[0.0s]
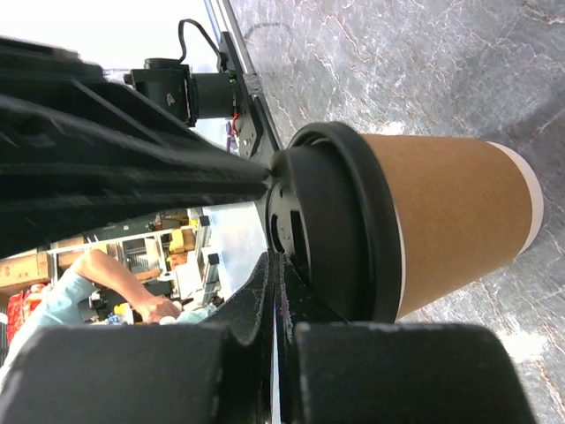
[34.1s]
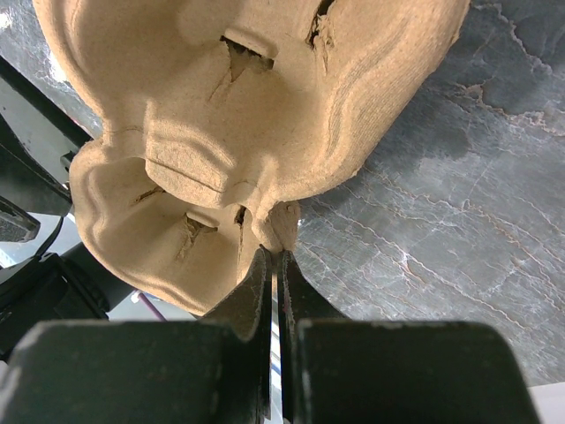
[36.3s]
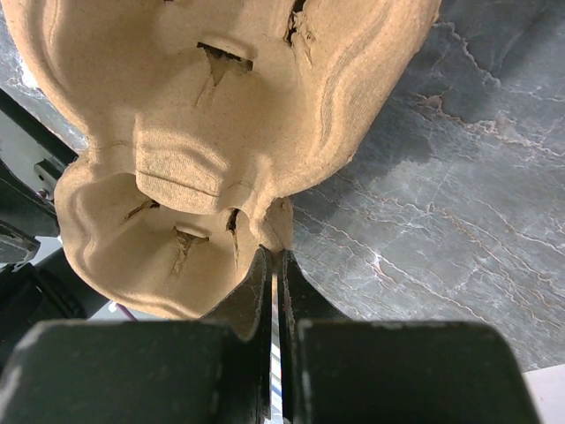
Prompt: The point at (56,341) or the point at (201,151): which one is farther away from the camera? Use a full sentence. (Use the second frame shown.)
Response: Of the two, the point at (56,341) and the point at (201,151), the farther is the point at (201,151).

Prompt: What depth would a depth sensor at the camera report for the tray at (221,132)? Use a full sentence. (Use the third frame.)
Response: The photo places the tray at (221,132) at a depth of 0.111 m.

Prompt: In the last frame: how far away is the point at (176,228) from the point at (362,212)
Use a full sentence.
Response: The 3D distance between the point at (362,212) and the point at (176,228) comes to 0.098 m.

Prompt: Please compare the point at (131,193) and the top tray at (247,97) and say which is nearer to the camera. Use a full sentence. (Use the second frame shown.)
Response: Measured from the camera, the closer of the point at (131,193) and the top tray at (247,97) is the top tray at (247,97).

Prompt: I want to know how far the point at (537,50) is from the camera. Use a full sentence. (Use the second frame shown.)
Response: The distance between the lens and the point at (537,50) is 0.117 m.

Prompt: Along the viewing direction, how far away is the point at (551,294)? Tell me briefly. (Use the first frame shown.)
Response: The scene depth at the point at (551,294) is 0.149 m.

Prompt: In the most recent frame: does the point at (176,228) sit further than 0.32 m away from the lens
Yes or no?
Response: No.

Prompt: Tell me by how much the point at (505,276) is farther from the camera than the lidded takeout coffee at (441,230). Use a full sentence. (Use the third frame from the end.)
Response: The depth of the point at (505,276) exceeds that of the lidded takeout coffee at (441,230) by 0.054 m.

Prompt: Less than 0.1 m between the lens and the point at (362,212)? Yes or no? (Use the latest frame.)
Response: No.

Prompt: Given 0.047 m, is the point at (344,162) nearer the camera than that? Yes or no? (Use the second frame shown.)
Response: No.

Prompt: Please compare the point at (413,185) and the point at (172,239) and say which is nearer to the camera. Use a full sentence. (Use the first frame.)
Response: The nearer to the camera, of the point at (413,185) and the point at (172,239), is the point at (413,185).

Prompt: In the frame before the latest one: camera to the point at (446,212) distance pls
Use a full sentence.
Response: Looking through the camera, the point at (446,212) is about 0.166 m away.

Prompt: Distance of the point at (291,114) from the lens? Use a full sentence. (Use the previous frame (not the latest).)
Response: The z-distance from the camera to the point at (291,114) is 0.116 m.

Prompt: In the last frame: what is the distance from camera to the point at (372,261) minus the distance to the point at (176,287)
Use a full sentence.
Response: Along the viewing axis, the point at (372,261) lies beyond the point at (176,287) by 0.039 m.

